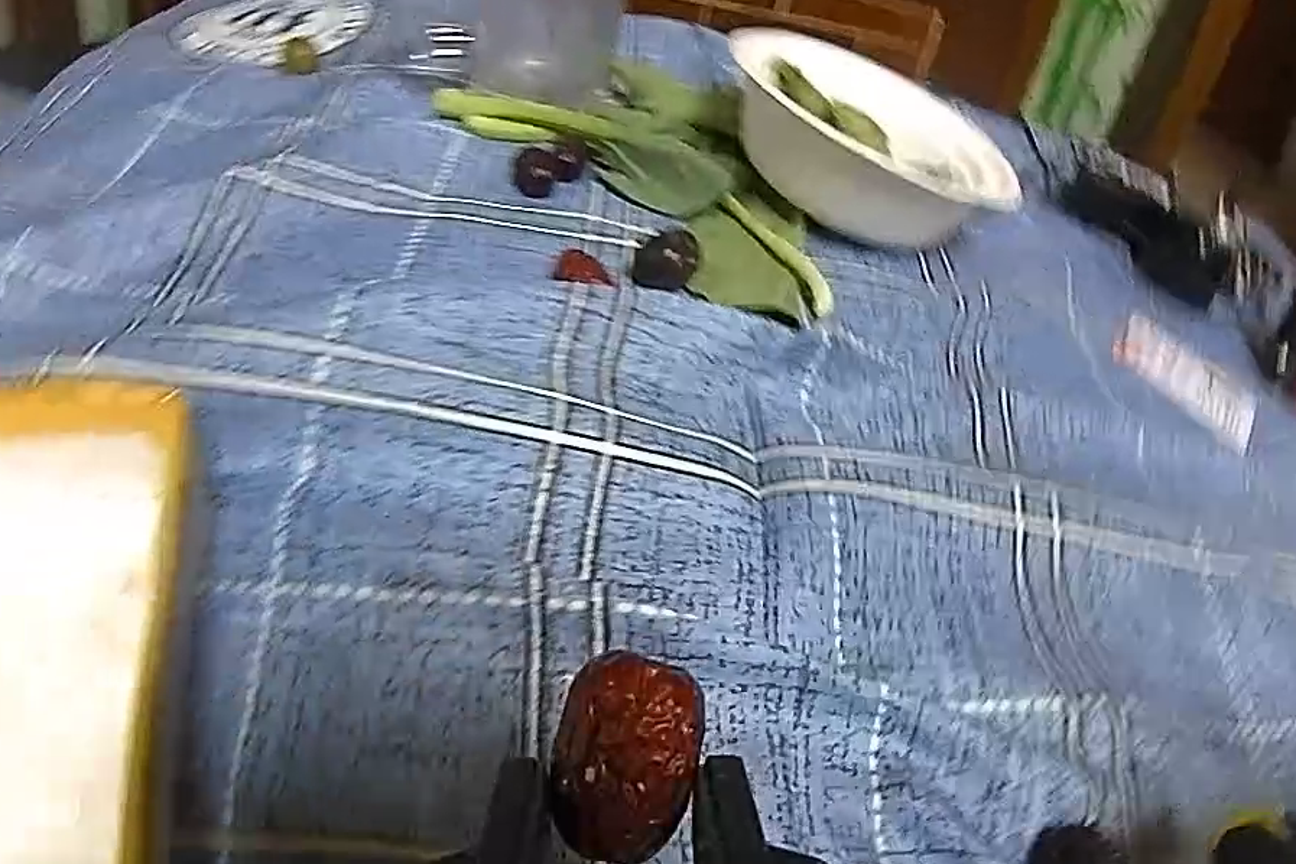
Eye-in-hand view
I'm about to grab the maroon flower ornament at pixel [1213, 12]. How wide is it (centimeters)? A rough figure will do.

Not found.

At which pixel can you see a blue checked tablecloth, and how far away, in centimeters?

[916, 591], 25 cm

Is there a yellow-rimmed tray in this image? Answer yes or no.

Yes.

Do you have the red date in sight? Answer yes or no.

Yes.

